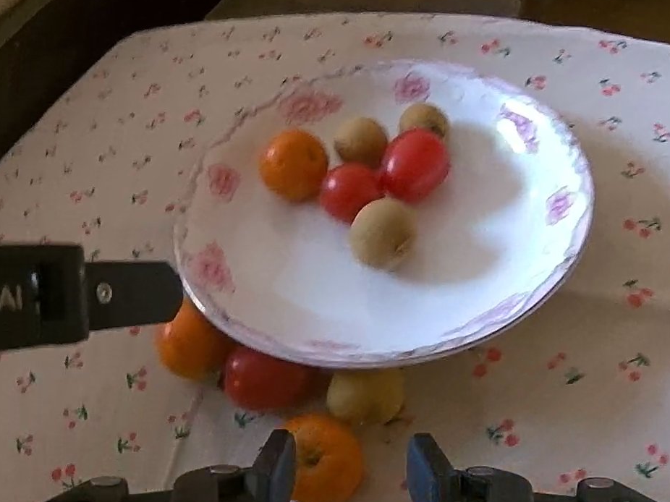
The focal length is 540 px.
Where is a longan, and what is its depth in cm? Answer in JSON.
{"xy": [366, 394], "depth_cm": 18.9}
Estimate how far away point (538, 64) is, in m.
0.302
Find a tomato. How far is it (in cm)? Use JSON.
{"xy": [268, 378], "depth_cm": 19.7}
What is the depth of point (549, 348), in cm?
20.7
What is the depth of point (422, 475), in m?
0.117
